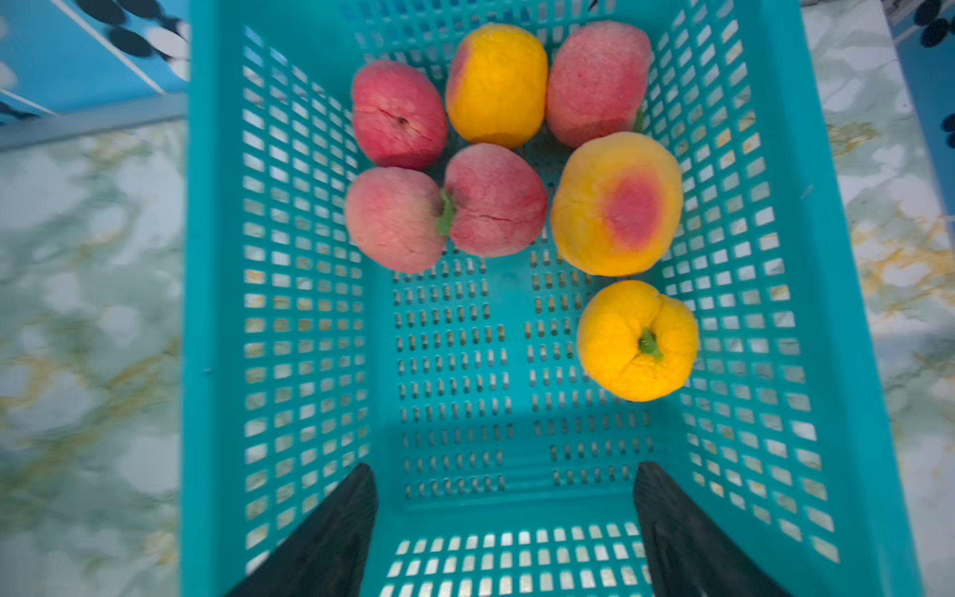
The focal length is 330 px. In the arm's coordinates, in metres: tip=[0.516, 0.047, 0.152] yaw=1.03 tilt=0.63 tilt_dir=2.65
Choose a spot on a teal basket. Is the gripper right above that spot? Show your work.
Teal basket: pixel (217, 311)
Spot straight below the gripper: (503, 407)
Gap right in the image ≈ -0.117 m
Gap up in the image ≈ 0.049 m
Image right, in the arm's axes = (cos(yaw), sin(yaw)) = (cos(1.03), sin(1.03)) = (0.515, 0.857)
Image up, in the arm's axes = (-sin(yaw), cos(yaw)) = (-0.857, 0.515)
Move = gap right × image right + gap up × image up = -0.117 × (0.515, 0.857) + 0.049 × (-0.857, 0.515) = (-0.102, -0.075) m
New position = tip + move = (0.516, 0.047) + (-0.102, -0.075) = (0.414, -0.028) m
Length of the move = √((-0.102)² + (-0.075)²) = 0.127 m
Lined up (within 0.02 m)? 0.127 ≥ 0.02, so no
